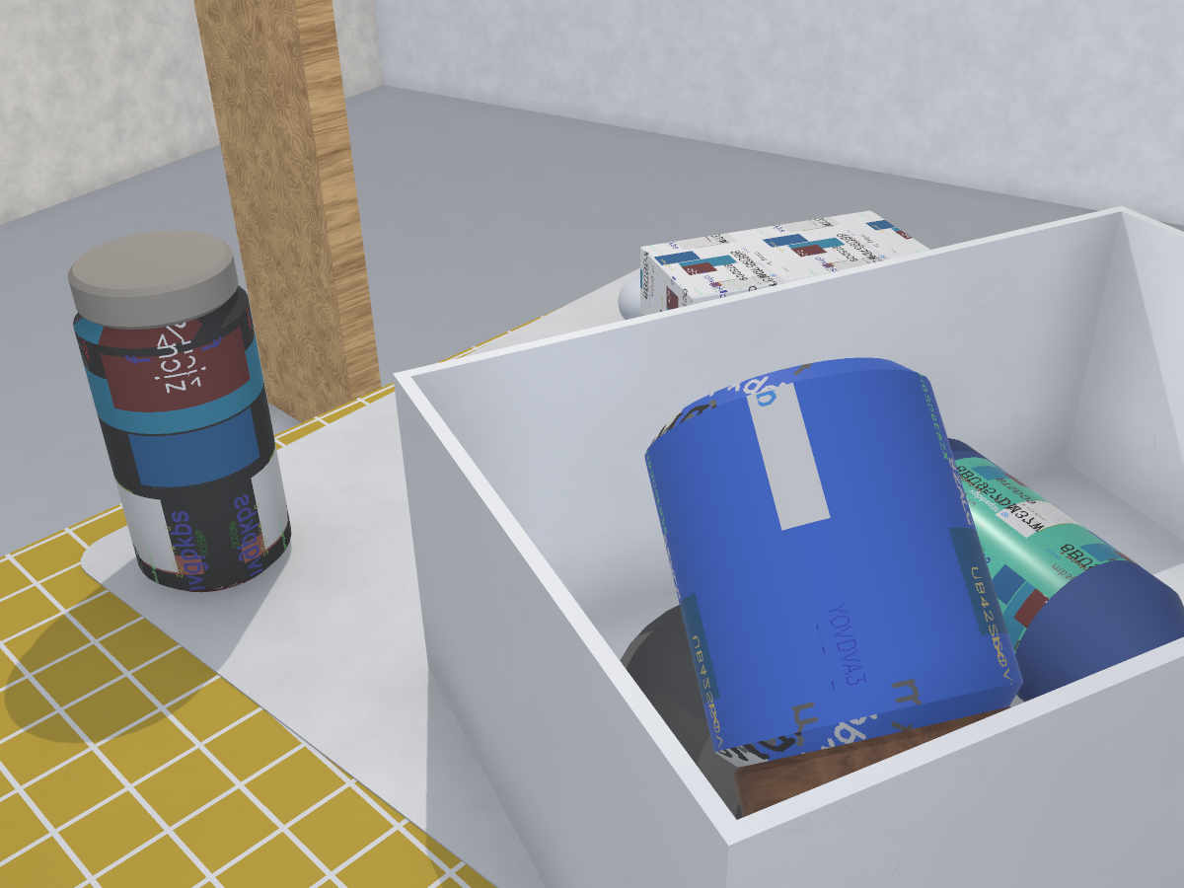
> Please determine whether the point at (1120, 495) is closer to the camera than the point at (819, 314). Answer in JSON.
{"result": false}
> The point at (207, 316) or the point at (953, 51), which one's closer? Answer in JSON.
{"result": "point at (207, 316)"}
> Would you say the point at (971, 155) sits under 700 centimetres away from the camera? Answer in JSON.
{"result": true}
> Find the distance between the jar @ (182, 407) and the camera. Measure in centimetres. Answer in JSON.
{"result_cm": 42.5}
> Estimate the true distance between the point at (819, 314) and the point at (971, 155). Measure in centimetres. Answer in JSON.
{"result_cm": 299.1}
